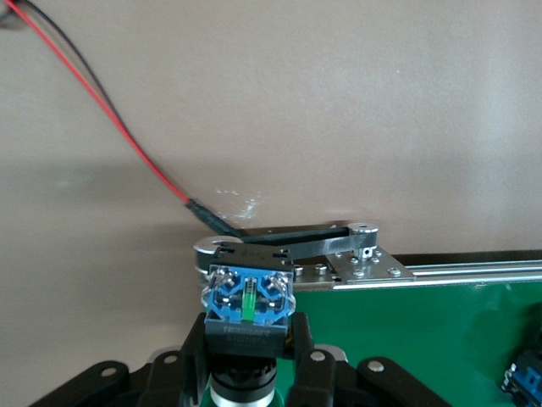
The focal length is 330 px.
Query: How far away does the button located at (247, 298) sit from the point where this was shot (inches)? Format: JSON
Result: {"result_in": 5.0}
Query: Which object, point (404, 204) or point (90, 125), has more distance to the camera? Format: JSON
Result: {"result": "point (404, 204)"}
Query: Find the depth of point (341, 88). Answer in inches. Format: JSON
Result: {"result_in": 9.5}
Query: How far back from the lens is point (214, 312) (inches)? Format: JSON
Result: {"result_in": 5.2}
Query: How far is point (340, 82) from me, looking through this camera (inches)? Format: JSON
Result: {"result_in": 9.4}
